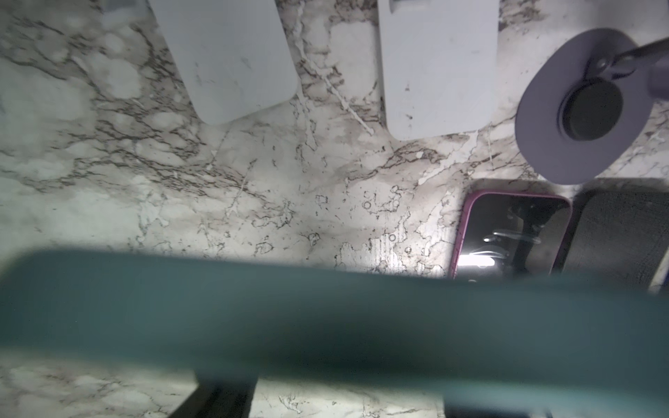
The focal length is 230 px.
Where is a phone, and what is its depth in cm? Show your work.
Position in the image: (512, 230)
Edge pixels: (457, 233), (561, 242)
Size in pixels = √((561 - 457)² + (242 - 233)²) = 104 px
Physical size ≈ 7.8 cm
Distance from the camera = focal length × physical size / size in pixels = 230 × 7.8 / 104 = 17.2 cm
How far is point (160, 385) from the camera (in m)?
0.214
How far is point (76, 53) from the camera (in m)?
0.138
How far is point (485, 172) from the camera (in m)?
0.160
